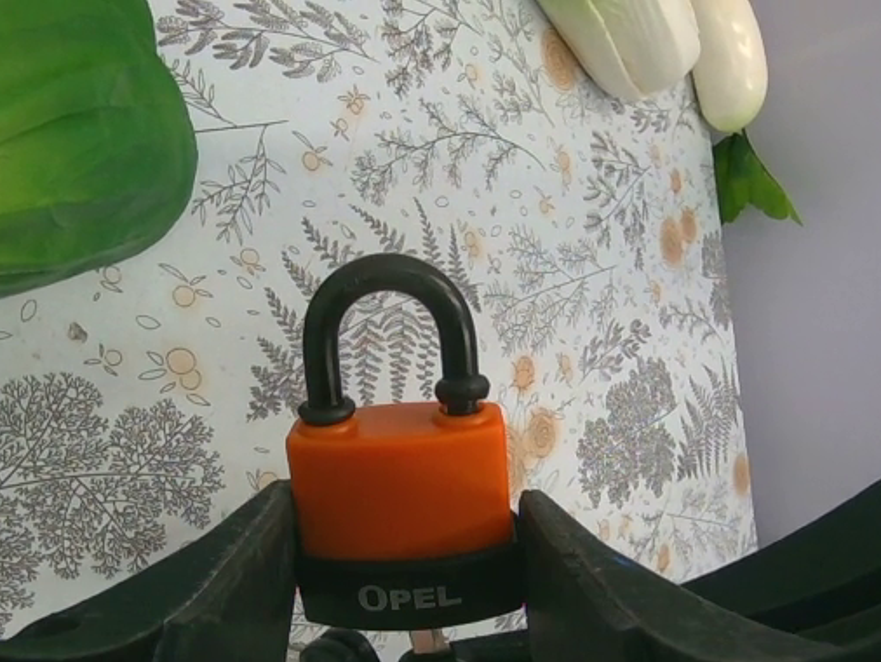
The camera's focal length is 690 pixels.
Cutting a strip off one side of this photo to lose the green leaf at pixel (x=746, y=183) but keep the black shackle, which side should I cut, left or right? right
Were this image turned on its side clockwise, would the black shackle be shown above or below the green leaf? above
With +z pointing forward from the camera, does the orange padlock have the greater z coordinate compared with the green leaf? no
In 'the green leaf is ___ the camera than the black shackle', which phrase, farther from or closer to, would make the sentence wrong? closer to
